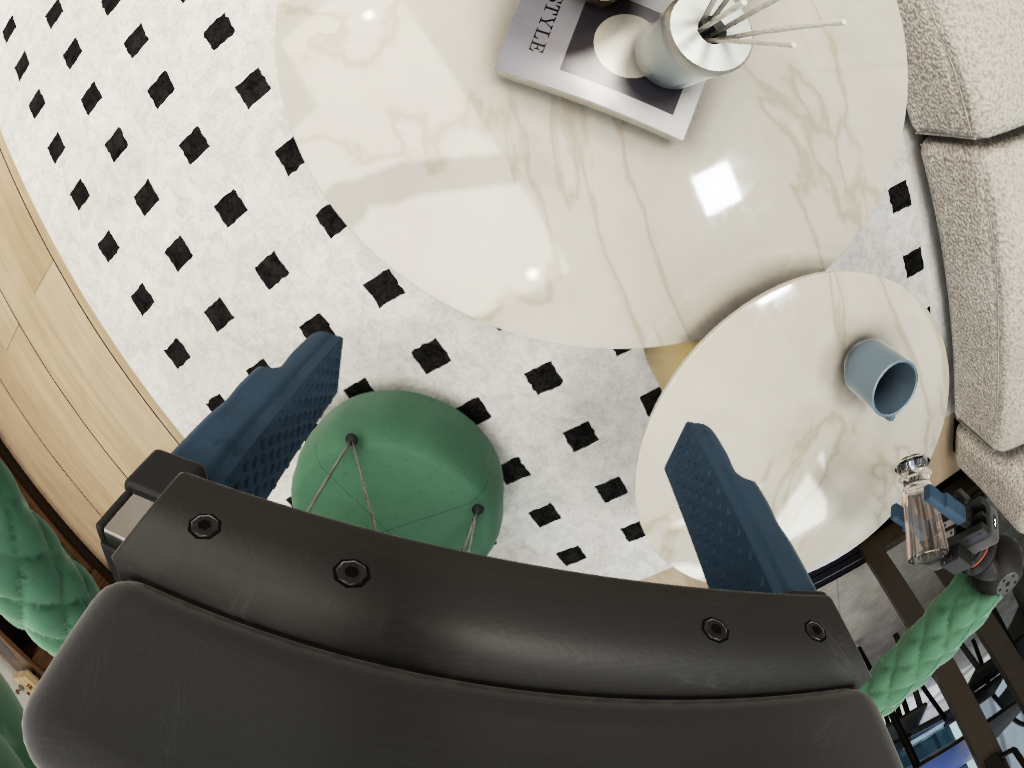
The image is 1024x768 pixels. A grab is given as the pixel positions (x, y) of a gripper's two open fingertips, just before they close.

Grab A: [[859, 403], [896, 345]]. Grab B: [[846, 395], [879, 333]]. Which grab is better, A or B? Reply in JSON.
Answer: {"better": "A", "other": "slips"}

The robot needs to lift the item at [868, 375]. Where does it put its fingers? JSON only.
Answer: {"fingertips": [[863, 406], [900, 349]]}

